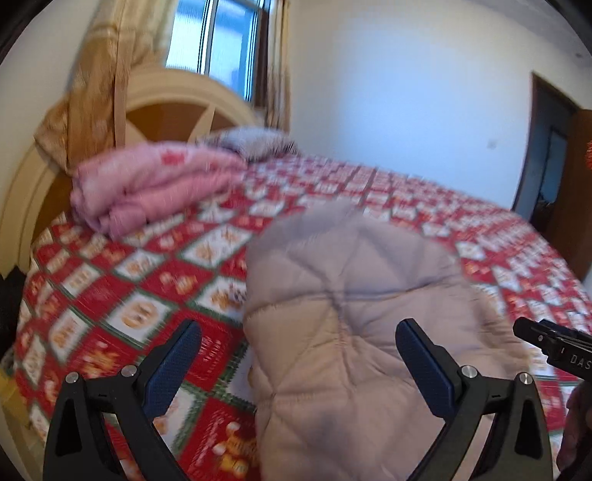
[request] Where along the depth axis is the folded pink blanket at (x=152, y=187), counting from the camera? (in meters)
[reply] ~0.509 meters
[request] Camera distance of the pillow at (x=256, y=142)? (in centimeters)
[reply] ~118.2 centimeters
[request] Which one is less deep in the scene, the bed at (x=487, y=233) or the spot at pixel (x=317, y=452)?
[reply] the spot at pixel (x=317, y=452)
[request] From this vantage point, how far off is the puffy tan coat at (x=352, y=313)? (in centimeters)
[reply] ~16.9 centimeters
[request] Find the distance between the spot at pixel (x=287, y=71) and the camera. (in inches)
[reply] ~64.2 inches
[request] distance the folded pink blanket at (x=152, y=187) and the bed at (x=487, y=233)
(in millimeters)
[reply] ~1058 millimeters
